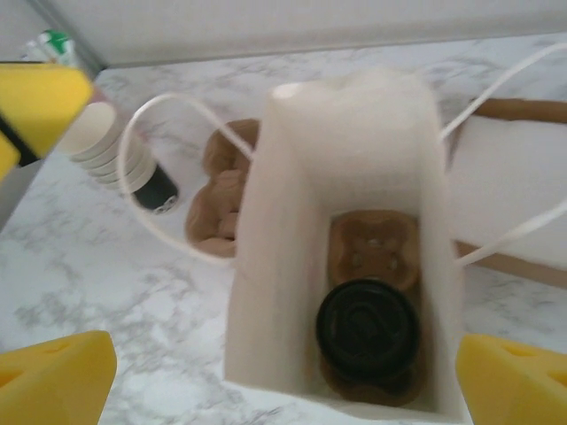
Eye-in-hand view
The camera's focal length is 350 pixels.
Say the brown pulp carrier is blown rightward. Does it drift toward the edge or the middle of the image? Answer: The edge.
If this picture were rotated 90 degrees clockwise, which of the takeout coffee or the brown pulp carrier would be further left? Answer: The takeout coffee.
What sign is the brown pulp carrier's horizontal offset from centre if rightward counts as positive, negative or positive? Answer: Positive.
